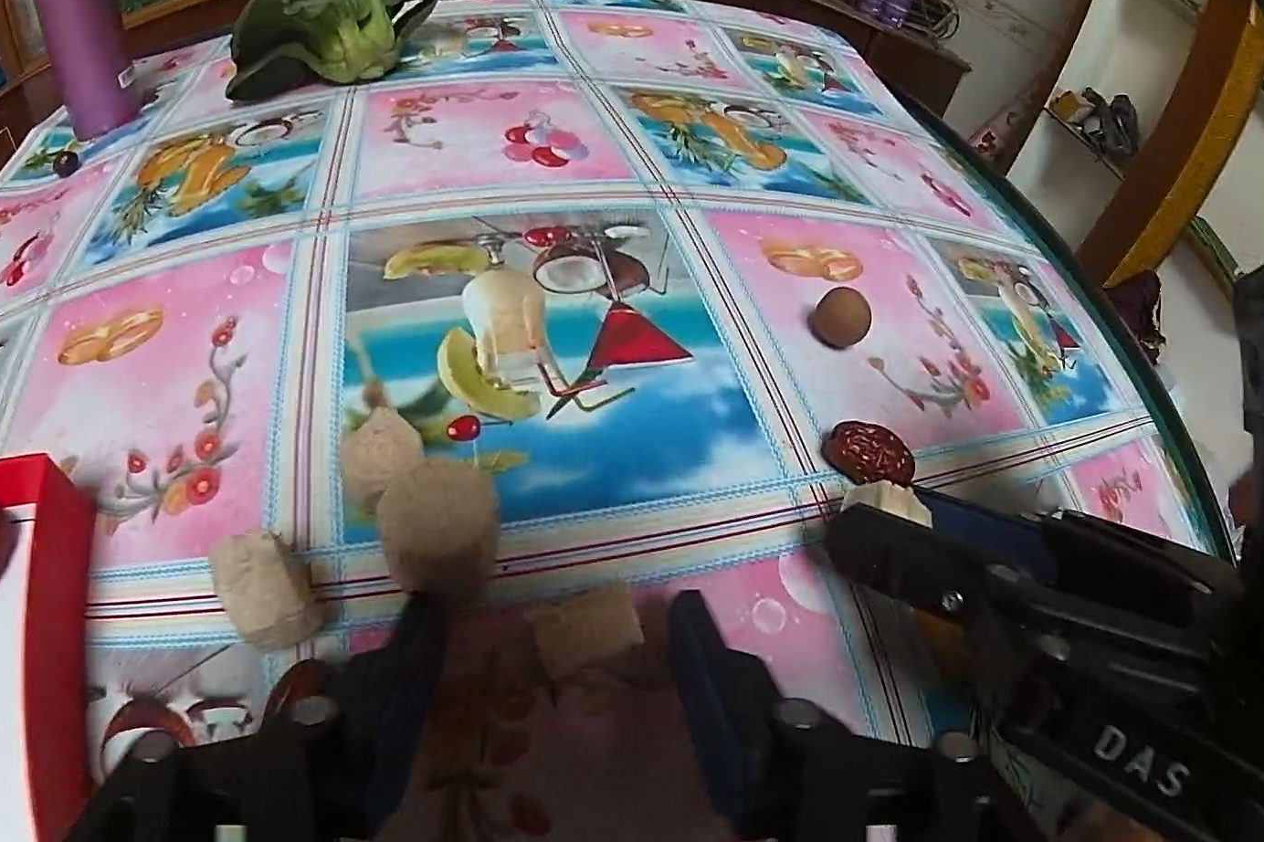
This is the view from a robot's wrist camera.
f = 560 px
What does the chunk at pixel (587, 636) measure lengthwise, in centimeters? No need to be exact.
2
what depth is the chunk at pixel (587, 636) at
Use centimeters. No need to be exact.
12
